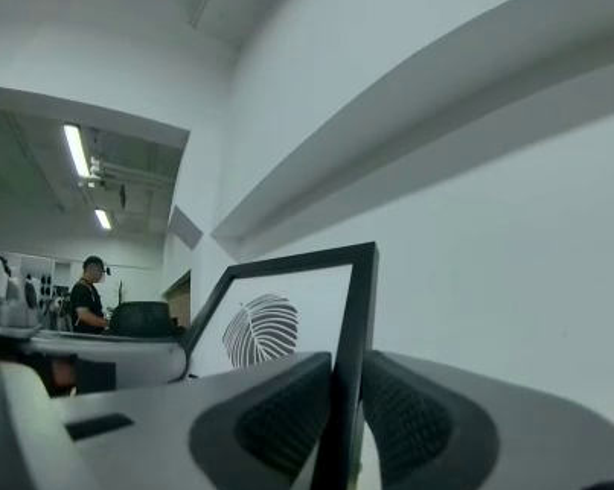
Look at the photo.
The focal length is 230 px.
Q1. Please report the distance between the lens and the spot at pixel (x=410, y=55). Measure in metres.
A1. 0.271 metres

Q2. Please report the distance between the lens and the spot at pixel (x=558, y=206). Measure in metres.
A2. 0.216 metres

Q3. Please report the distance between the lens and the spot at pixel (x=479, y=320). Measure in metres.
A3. 0.306 metres

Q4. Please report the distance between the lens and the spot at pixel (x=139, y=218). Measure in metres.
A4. 4.624 metres

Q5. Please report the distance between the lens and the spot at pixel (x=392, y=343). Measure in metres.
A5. 0.439 metres

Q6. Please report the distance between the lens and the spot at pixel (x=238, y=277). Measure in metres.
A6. 0.201 metres

